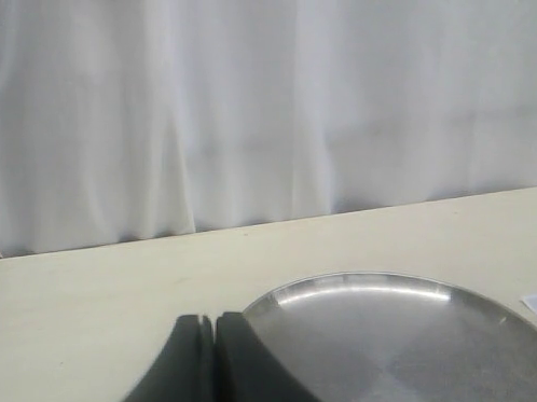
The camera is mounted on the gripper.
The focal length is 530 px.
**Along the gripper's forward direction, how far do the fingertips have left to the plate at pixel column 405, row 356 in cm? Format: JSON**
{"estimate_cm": 27.2}

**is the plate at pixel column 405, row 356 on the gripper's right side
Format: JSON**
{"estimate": true}

